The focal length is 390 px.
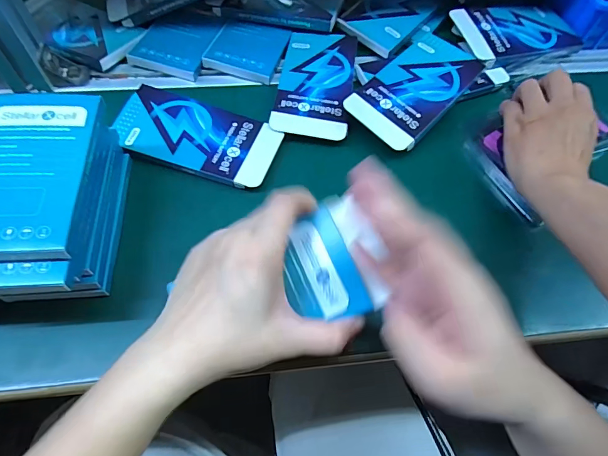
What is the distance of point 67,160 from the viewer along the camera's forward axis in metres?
0.271

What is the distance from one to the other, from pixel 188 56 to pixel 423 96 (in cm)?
25.6

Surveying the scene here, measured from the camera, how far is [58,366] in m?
0.279

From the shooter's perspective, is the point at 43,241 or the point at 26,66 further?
the point at 26,66

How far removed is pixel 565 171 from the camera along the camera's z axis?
30.1cm

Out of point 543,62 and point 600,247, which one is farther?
point 543,62

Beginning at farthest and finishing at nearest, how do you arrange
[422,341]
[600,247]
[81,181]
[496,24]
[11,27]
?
[496,24] → [11,27] → [81,181] → [600,247] → [422,341]

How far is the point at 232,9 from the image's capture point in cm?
46.4

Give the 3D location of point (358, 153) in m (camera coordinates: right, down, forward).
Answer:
(0.054, -0.073, 0.385)

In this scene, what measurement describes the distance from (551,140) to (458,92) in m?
0.112

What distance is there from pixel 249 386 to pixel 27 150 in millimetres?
583

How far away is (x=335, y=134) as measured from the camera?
1.267ft

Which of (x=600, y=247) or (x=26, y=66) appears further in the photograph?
(x=26, y=66)

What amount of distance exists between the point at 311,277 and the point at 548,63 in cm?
41.4

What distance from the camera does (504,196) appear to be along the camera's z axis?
1.224 ft

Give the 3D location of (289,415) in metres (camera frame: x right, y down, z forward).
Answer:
(-0.020, 0.249, 0.516)

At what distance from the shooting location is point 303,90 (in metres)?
0.411

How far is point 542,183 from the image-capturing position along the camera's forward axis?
298mm

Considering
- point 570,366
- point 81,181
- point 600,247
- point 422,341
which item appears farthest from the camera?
point 570,366

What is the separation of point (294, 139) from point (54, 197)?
212mm

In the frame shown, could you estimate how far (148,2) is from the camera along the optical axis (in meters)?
0.458

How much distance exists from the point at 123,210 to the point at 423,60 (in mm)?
339

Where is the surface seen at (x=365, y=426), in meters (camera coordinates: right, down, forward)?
(0.072, 0.230, 0.451)
